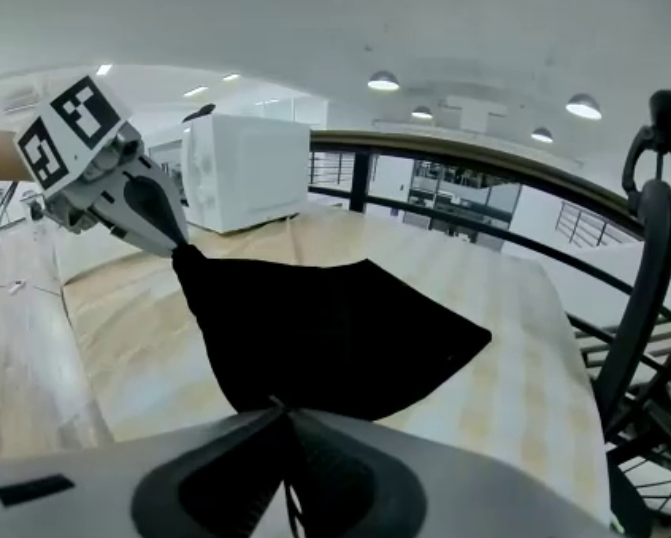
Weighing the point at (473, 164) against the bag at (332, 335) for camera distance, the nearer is the bag at (332, 335).
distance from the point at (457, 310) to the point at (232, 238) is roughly 17.2 inches
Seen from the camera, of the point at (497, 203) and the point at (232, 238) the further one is the point at (497, 203).
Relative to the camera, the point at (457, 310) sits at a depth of 13.1 inches.
